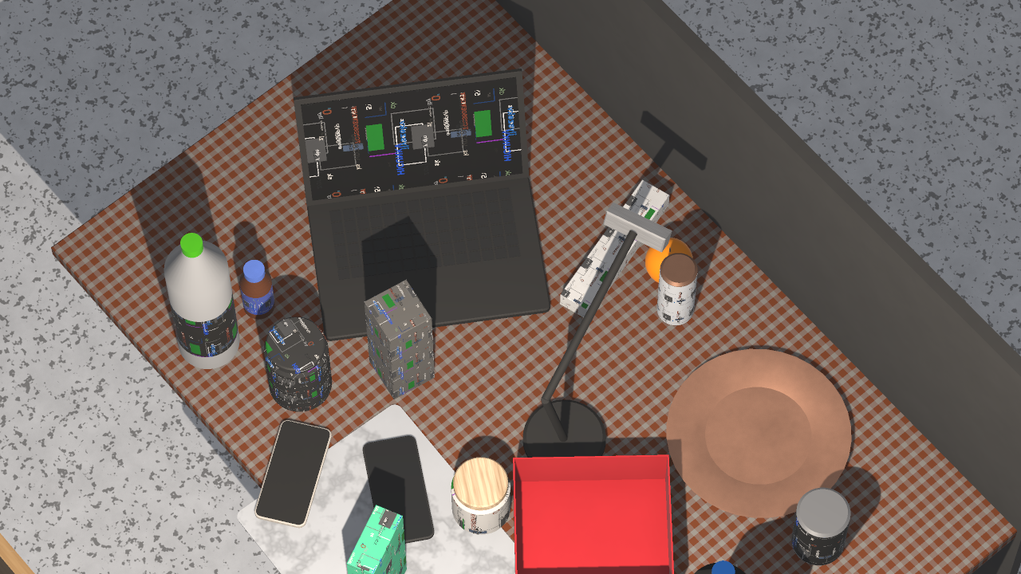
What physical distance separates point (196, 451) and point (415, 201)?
2.854ft

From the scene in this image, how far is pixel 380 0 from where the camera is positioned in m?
6.354

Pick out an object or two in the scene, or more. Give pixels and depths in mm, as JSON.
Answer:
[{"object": "jar", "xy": [297, 364], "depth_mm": 5044}]

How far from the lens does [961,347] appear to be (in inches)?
190.65

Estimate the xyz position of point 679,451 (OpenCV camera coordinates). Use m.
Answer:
(0.237, 0.231, 5.123)

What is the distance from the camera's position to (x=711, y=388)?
516.9cm

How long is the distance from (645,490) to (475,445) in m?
0.250

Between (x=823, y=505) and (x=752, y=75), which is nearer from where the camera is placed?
(x=823, y=505)

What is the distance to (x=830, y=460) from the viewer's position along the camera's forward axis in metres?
5.118

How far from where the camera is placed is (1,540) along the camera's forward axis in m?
4.824

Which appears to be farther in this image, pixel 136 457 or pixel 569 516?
pixel 136 457

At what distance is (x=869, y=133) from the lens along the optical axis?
6.236 m

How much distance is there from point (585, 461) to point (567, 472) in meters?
0.042

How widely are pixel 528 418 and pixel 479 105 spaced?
1.494ft

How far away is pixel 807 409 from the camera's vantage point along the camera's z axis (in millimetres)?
5159

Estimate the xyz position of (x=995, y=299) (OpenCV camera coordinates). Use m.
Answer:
(0.810, 0.021, 6.096)

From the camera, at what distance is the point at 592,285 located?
5215 mm
